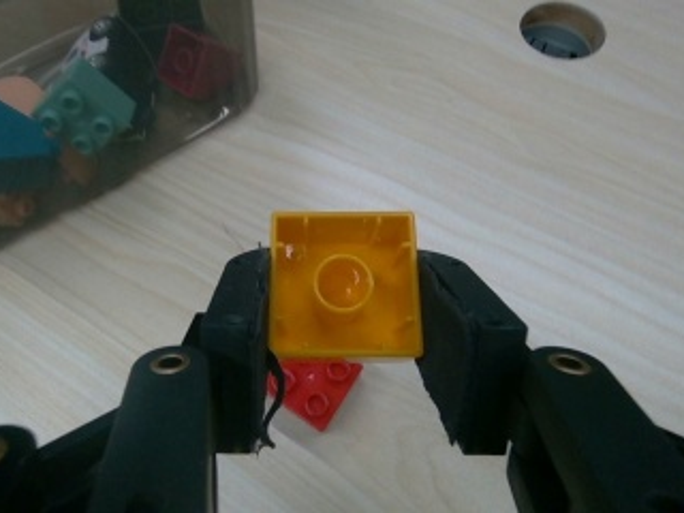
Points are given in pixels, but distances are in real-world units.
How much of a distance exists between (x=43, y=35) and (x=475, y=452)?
0.18 m

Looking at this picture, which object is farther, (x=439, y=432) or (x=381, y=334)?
(x=439, y=432)

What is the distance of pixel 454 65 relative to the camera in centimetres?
28.3

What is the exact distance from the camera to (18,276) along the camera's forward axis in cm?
22.4

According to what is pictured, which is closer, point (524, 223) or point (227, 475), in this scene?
point (227, 475)

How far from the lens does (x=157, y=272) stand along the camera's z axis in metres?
0.23

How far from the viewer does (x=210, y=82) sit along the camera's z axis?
22.8 cm

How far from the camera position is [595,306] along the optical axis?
0.738ft

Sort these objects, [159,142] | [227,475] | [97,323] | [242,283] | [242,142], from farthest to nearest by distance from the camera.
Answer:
[242,142], [159,142], [97,323], [227,475], [242,283]

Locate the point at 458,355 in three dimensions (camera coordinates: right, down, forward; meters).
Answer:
(0.019, 0.017, 0.079)

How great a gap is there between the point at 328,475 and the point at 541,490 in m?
0.14

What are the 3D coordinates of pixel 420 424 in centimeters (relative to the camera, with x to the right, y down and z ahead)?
(3.3, 7.2, 20.2)

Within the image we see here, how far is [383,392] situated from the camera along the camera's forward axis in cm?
20.7

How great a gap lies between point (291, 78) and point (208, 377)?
24.7 cm

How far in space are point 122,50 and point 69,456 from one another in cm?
17.2

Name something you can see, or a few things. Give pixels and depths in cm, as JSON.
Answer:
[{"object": "orange brick", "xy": [343, 283], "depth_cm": 10.2}]

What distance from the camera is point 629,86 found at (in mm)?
278

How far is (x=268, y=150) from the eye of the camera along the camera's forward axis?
25.7 cm
